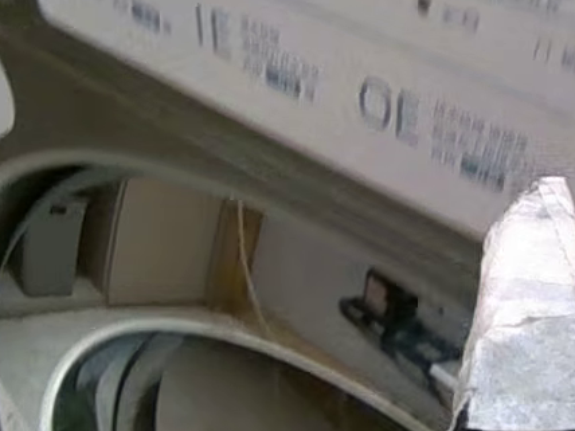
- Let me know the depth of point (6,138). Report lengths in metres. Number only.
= 0.382
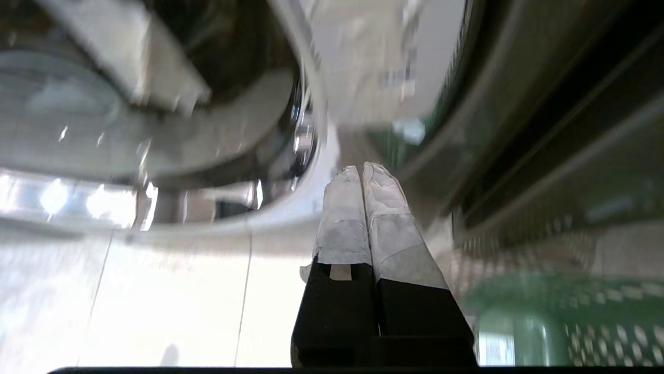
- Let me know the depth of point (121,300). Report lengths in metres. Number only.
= 0.728
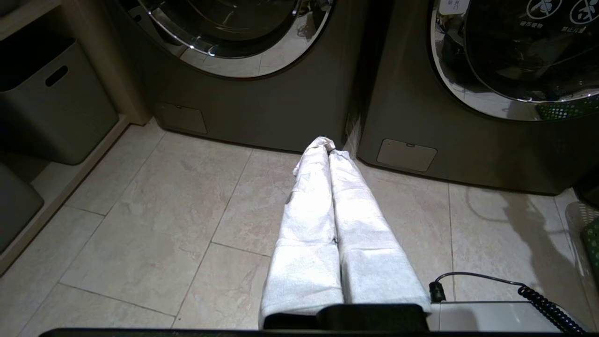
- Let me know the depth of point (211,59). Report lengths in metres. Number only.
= 0.845
